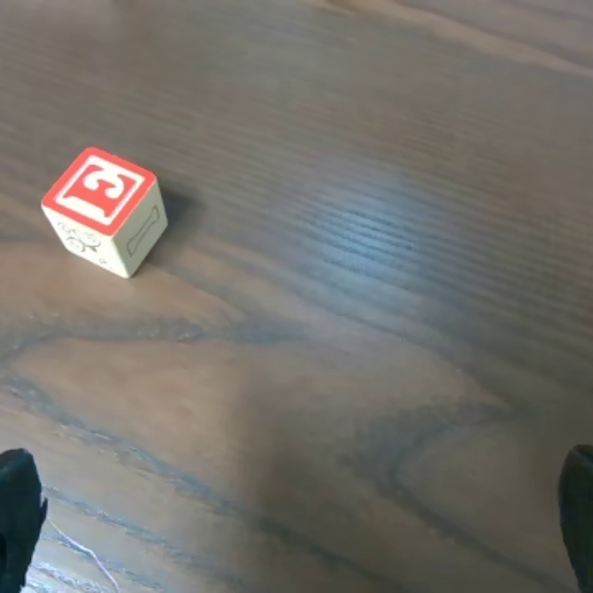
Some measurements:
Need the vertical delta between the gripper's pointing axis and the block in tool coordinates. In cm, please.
up by 2.2
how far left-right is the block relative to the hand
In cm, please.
left by 6.5
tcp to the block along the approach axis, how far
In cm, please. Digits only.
10.6
